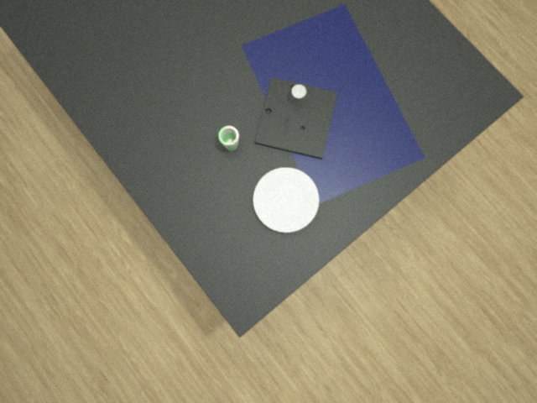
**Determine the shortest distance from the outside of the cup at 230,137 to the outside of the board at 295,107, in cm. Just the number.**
4.2

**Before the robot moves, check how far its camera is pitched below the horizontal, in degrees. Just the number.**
80

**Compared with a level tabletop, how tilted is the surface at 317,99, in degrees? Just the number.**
0

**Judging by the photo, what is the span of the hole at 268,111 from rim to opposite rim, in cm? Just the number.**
1.7

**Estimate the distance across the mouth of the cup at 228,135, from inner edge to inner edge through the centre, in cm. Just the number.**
3.8

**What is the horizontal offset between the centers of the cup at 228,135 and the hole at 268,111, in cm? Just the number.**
12.8

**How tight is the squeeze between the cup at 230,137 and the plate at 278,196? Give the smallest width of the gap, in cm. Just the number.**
10.3

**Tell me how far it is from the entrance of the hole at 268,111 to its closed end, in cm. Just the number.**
1.1

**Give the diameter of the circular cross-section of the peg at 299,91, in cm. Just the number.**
3.6

